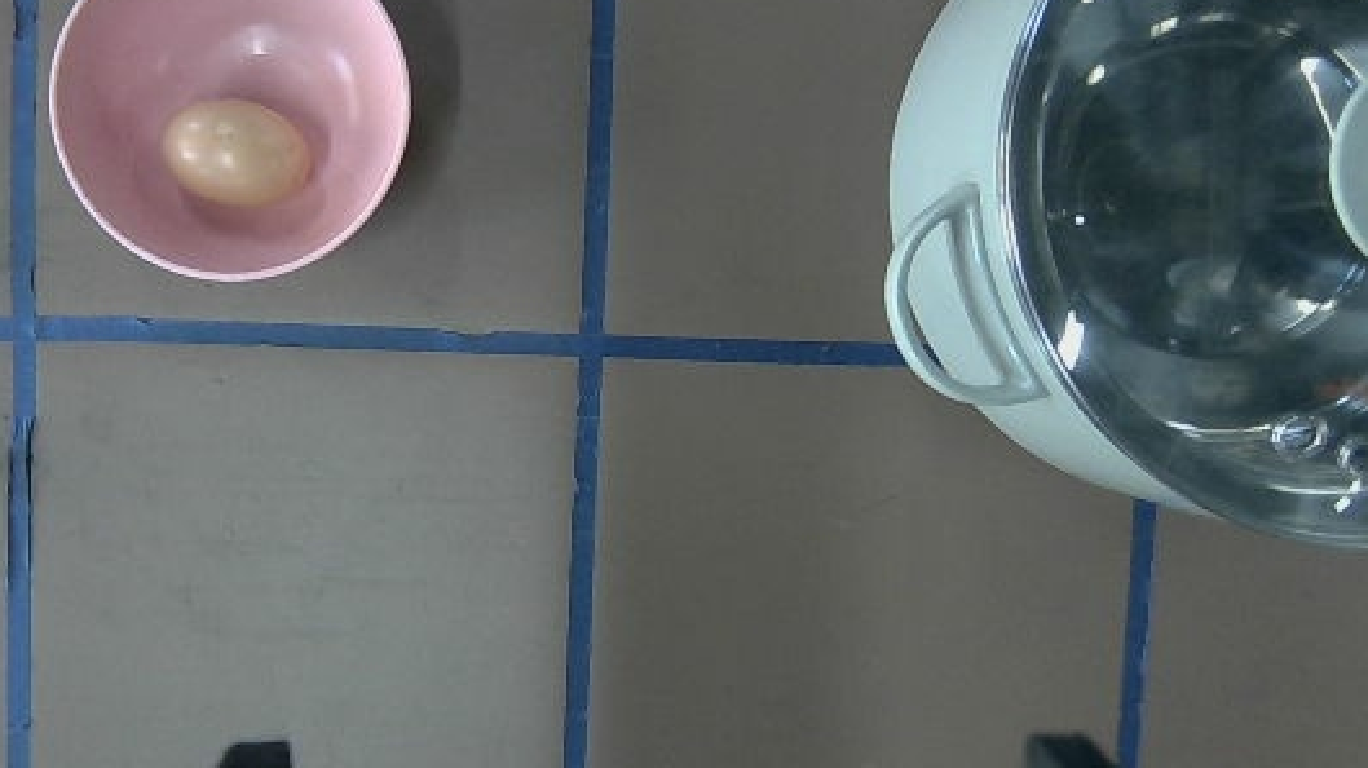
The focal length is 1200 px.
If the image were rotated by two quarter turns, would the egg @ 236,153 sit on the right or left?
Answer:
Right.
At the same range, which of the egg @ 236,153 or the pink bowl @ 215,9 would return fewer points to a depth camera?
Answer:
The egg.
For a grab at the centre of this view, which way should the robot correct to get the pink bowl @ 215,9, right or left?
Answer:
Left.
